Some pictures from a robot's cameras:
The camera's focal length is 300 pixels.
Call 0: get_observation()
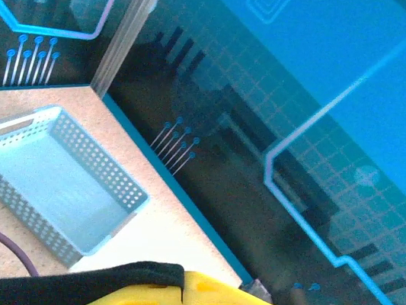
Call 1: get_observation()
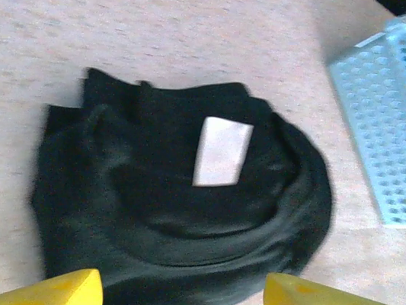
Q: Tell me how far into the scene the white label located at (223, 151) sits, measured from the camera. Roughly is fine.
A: 203 mm
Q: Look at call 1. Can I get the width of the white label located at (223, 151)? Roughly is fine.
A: 34 mm
